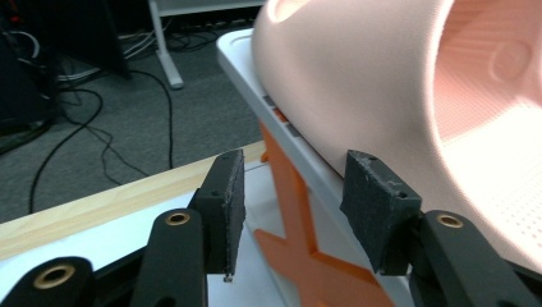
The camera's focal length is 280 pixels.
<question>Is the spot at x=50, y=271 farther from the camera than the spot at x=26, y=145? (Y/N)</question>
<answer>N</answer>
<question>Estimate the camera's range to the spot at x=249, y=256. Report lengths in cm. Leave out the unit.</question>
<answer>27.0</answer>
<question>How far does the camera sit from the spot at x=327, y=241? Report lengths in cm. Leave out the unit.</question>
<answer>14.5</answer>
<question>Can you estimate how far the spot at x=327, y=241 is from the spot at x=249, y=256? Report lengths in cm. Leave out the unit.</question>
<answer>14.5</answer>
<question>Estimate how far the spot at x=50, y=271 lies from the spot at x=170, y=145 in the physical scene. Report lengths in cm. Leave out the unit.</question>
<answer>129.0</answer>
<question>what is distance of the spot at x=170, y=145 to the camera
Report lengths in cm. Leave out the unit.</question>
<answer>127.2</answer>
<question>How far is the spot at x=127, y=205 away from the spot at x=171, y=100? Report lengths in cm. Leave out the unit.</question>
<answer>128.3</answer>
